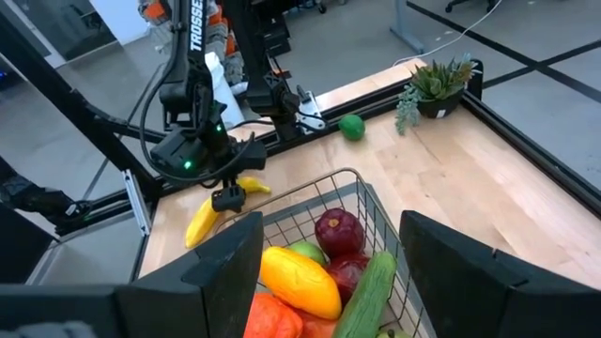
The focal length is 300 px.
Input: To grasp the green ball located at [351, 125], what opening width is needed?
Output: 5.6 centimeters.
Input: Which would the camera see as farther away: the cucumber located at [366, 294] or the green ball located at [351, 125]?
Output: The green ball.
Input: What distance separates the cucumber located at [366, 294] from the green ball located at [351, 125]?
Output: 38.8 centimeters.
